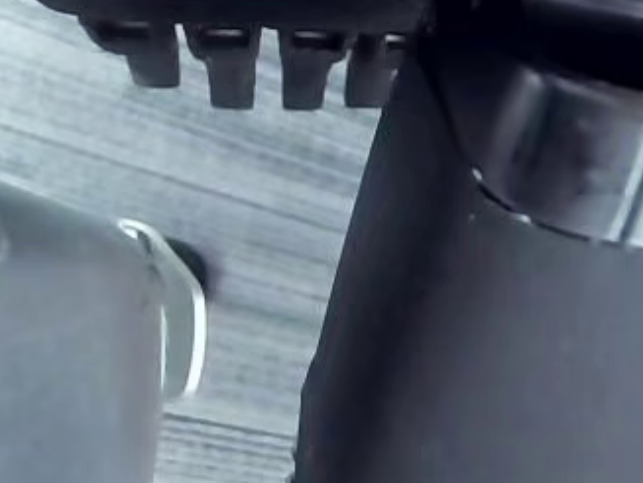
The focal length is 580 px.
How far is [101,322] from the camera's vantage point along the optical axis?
4.81 inches

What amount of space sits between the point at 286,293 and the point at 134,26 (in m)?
0.421

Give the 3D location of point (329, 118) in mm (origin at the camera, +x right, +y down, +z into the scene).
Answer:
(6, -115, 538)

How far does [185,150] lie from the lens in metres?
0.492

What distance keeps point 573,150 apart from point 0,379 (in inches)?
3.99

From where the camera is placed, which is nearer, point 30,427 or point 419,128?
point 419,128

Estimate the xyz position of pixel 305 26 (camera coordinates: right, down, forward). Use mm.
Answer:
(-2, -31, 82)

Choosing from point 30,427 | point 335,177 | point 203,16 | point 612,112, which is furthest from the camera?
point 335,177

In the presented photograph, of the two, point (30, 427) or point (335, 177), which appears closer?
point (30, 427)

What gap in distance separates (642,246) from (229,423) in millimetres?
487

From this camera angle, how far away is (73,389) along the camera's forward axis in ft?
0.384

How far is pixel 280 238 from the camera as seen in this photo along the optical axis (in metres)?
0.517

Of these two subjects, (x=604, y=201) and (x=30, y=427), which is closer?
(x=604, y=201)

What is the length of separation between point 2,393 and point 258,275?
404 millimetres

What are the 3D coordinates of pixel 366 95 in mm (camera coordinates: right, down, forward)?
(10, -33, 128)

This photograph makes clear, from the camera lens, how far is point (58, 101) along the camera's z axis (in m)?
0.459

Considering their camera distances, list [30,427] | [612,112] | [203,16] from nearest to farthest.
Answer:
[612,112] → [203,16] → [30,427]

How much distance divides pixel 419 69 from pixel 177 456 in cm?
48.6

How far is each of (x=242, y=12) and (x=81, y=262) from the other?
0.065 metres

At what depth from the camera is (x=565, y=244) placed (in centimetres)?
3.9

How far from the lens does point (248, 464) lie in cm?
49.7

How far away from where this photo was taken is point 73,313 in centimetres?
11.5

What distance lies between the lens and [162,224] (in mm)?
483
